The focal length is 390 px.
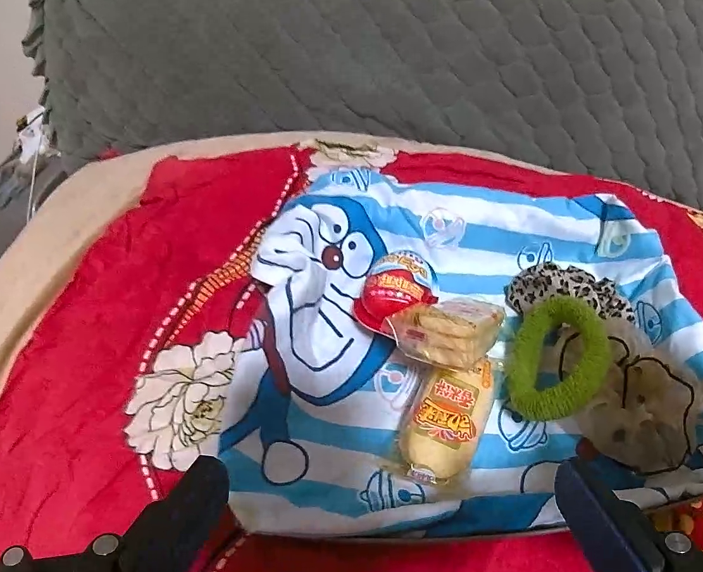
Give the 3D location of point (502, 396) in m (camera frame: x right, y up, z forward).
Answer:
(0.097, -0.070, 0.230)

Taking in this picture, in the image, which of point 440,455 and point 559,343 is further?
point 559,343

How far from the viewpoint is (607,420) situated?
0.182 m

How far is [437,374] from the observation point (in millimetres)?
215

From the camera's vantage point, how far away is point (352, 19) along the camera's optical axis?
1.372 feet

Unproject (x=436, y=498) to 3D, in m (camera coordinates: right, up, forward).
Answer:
(0.042, -0.107, 0.173)

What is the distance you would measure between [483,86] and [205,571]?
573 millimetres

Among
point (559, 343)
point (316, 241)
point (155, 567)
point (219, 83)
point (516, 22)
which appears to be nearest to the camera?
point (155, 567)

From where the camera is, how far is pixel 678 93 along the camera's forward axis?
0.391 metres

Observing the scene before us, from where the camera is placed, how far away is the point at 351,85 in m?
0.472

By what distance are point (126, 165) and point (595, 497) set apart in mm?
595

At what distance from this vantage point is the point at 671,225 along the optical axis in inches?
13.84

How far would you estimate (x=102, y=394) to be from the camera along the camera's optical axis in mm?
220

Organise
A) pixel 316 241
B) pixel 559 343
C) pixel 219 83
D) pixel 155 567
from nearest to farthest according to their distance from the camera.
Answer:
pixel 155 567
pixel 559 343
pixel 316 241
pixel 219 83

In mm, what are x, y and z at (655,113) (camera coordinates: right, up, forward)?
(446, 292, 422)

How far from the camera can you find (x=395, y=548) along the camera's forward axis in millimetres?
172

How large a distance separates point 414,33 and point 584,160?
307 mm

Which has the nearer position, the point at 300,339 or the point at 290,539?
the point at 290,539

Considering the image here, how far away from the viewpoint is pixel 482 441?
0.212 m

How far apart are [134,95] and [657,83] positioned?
0.767 m

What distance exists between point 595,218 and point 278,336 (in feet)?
0.904

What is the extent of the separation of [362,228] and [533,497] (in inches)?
8.70
